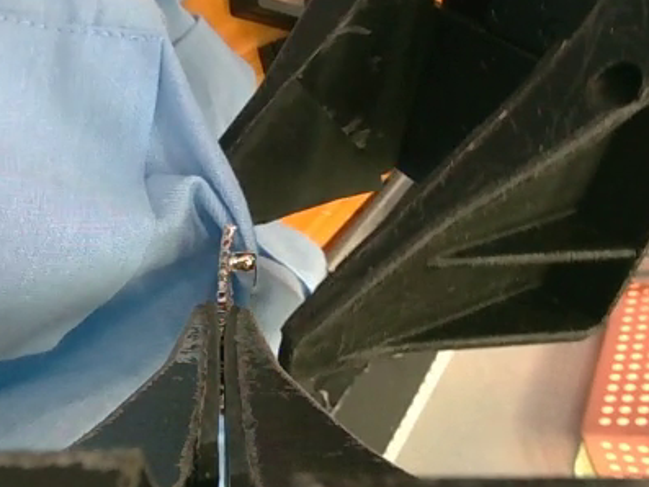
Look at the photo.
Measured from the camera, the brooch at pixel [232, 267] is 15 cm away.
Looking through the camera, the spot at [541, 7] is about 17 cm away.
distance from the brooch at pixel [232, 267] to the spot at [541, 7] is roughly 9 cm
